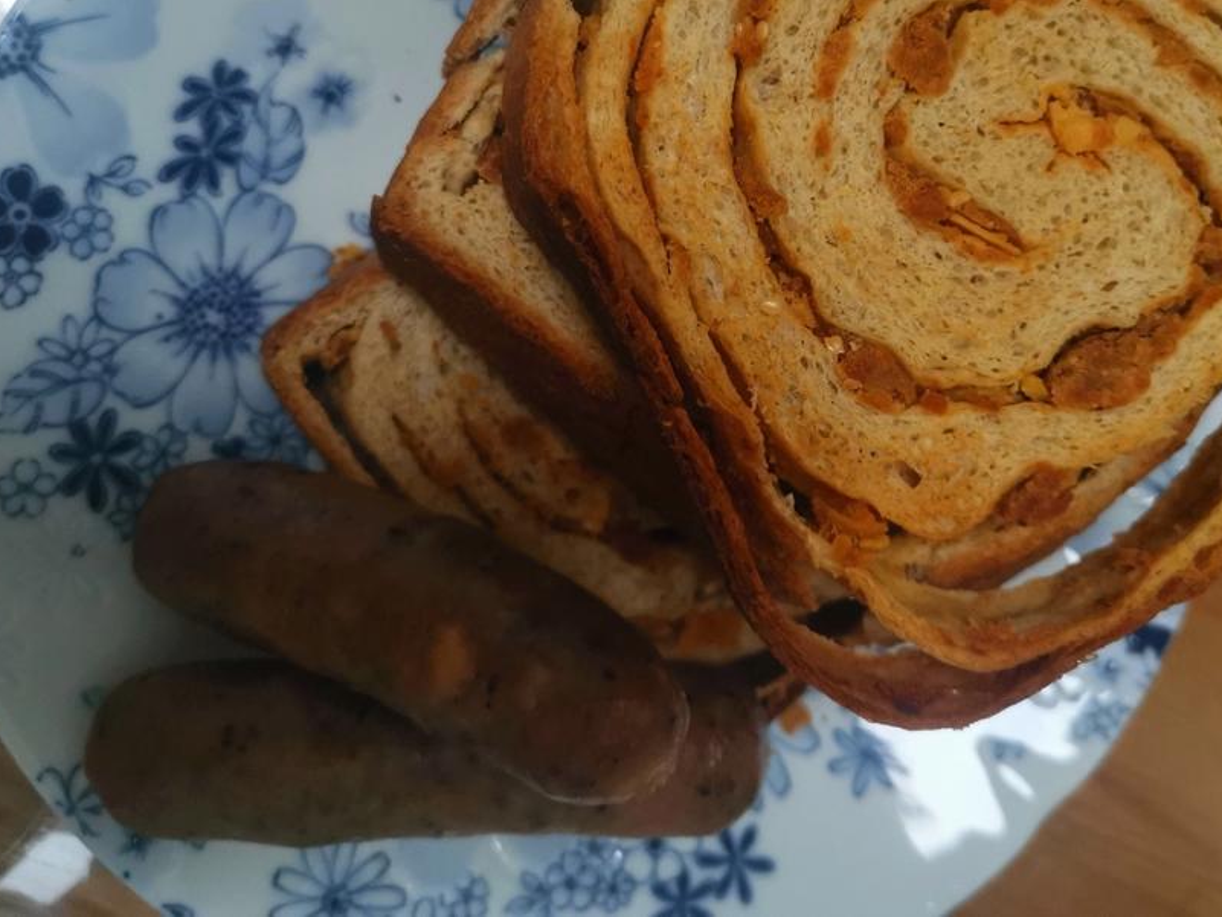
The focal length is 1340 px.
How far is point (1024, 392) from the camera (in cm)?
21.1
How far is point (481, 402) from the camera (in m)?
0.231
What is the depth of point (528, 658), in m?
0.190
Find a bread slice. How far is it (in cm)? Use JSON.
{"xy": [955, 194], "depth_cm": 20.9}
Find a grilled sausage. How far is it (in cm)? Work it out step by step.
Position in the image: (373, 765)
Opposite edges: (86, 754), (757, 778)
Size in the image = √((757 - 86)² + (778 - 754)²) = 671 px
Actual size ≈ 10.5 cm
Distance from the camera = focal length × actual size / size in the image = 1340 × 10.5 / 671 = 21.0 cm
